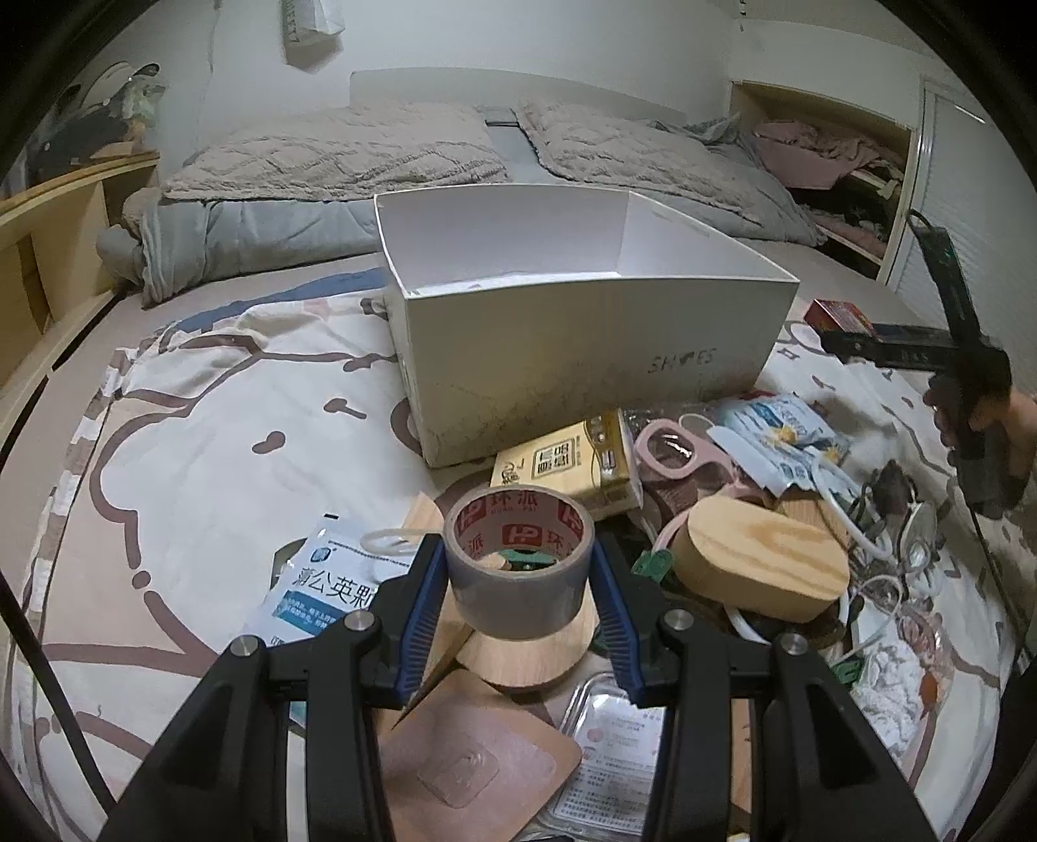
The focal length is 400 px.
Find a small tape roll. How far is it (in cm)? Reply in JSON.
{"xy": [502, 603], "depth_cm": 10.3}
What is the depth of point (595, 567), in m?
0.106
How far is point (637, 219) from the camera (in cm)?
40.9
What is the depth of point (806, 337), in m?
0.420
